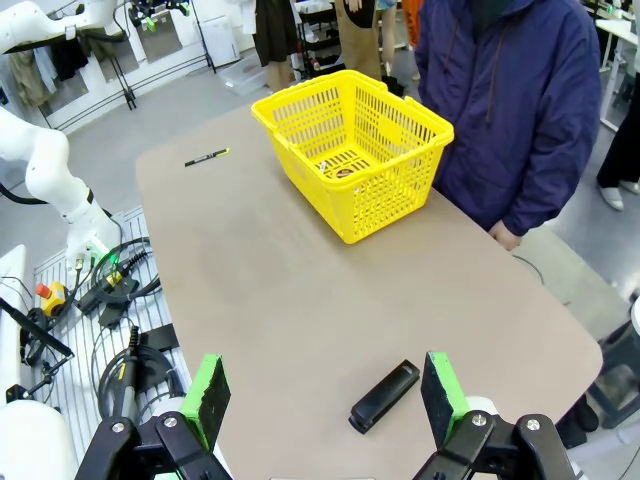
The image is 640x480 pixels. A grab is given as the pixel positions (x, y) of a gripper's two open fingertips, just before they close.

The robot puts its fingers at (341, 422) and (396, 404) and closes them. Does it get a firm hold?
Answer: No

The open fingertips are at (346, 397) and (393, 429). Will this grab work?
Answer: Yes

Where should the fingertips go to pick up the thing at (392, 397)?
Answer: [[370, 385], [399, 411]]

